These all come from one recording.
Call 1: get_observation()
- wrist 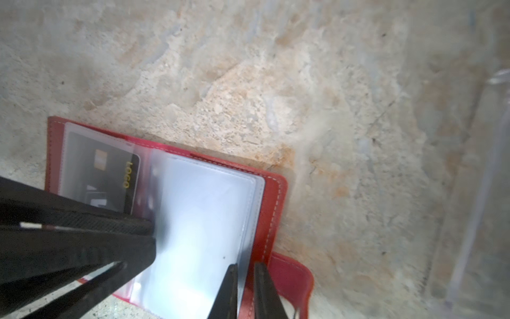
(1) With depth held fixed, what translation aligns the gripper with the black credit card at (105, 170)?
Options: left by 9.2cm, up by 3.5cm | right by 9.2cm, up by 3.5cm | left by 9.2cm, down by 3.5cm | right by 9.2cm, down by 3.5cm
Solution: left by 9.2cm, up by 3.5cm
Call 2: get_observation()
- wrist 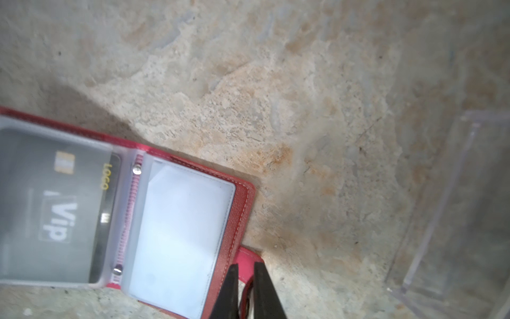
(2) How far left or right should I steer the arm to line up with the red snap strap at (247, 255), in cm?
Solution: Right by 0.2cm
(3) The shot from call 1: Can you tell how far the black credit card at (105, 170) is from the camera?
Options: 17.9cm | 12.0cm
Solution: 12.0cm
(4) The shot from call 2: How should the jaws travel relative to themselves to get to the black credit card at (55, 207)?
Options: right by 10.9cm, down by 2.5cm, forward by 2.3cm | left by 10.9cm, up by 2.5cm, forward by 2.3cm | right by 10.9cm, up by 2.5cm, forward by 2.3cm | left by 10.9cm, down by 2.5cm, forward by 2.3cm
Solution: left by 10.9cm, up by 2.5cm, forward by 2.3cm
